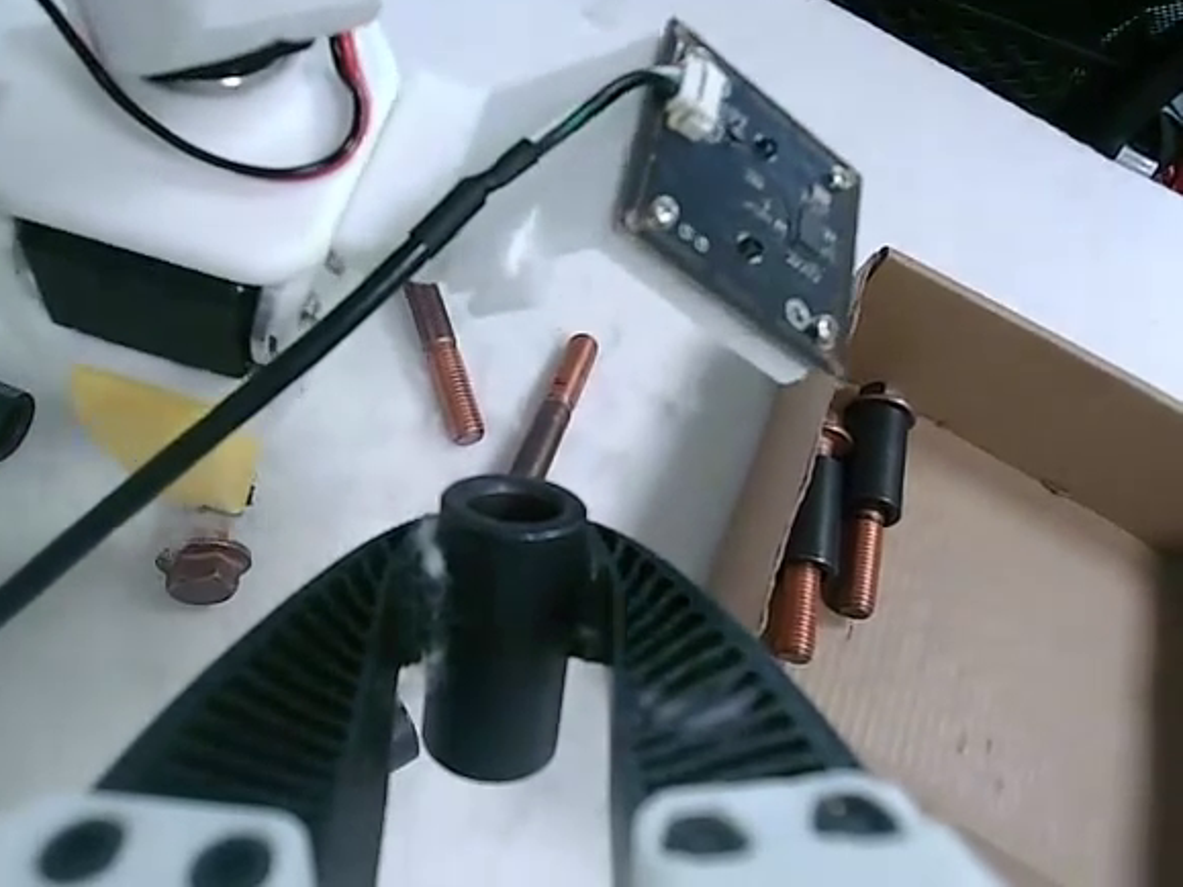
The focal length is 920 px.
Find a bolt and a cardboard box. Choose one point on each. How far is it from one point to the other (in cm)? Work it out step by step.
Bolt: pixel (205, 571), depth ≈ 20.8 cm
Cardboard box: pixel (1008, 683), depth ≈ 26.2 cm
Difference across the image ≈ 21.1 cm
Depth difference = 26.2 − 20.8 = 5.4 cm
Total distance = √(difference across the image² + depth difference²) = √(21.1² + 5.4²) = 21.8 cm
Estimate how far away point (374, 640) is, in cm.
10.3
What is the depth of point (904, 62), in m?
0.422
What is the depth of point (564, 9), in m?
0.375
